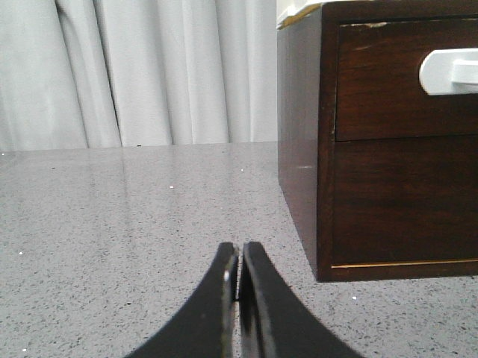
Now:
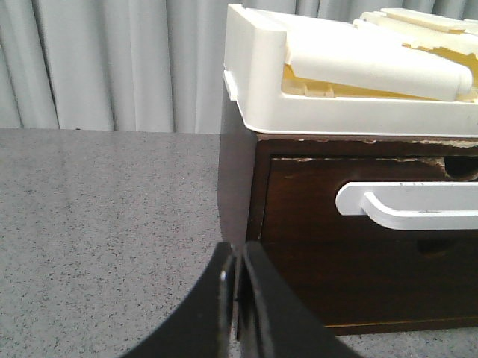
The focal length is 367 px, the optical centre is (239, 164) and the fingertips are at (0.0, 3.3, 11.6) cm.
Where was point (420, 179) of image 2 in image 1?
out of view
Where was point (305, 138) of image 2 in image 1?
out of view
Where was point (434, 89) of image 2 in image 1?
out of view
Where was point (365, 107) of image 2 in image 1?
out of view
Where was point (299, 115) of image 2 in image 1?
out of view
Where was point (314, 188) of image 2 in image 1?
[392, 62]
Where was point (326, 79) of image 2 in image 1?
out of view
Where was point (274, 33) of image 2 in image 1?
out of view
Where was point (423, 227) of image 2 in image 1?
out of view
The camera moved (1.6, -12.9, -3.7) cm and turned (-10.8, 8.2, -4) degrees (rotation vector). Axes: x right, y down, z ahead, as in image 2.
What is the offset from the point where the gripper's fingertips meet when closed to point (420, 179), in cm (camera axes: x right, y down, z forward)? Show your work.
Same point in image 1: out of view, so can't triangulate
Depth: about 29.3 cm
Right of the camera: about 14.3 cm
Down from the camera: about 1.2 cm
Offset = (right, down, depth) - fingertips = (14.3, 1.2, 29.3) - (0.0, 3.3, 11.6) = (14.3, -2.1, 17.7) cm
Is that point where the fingertips would close? no
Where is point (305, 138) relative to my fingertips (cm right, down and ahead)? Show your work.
Same point in image 1: out of view, so can't triangulate
Depth: about 26.8 cm
Right of the camera = (x - centre x) * depth / focal length = (305 - 239) * 26.8 / 367 = 4.8 cm
Down from the camera = (y - centre y) * depth / focal length = (138 - 164) * 26.8 / 367 = -1.9 cm
Offset = (right, down, depth) - fingertips = (4.8, -1.9, 26.8) - (0.0, 3.3, 11.6) = (4.8, -5.2, 15.2) cm
Is that point where the fingertips would close? no
